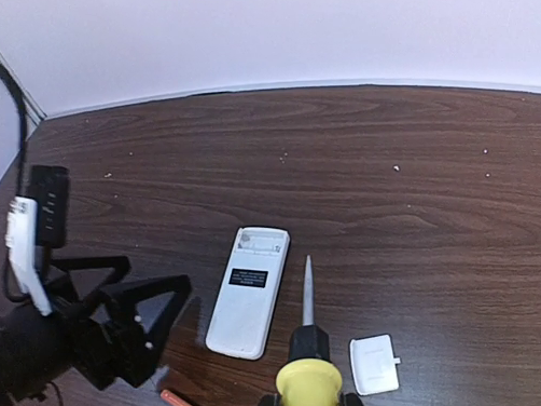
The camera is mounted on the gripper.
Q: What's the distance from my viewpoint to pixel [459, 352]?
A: 10.3 inches
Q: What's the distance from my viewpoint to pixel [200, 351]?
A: 12.8 inches
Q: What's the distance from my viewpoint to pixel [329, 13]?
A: 17.7 inches
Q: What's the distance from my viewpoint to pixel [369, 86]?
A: 19.5 inches
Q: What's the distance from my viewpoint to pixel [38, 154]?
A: 25.5 inches
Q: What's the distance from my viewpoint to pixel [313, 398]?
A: 3.2 inches
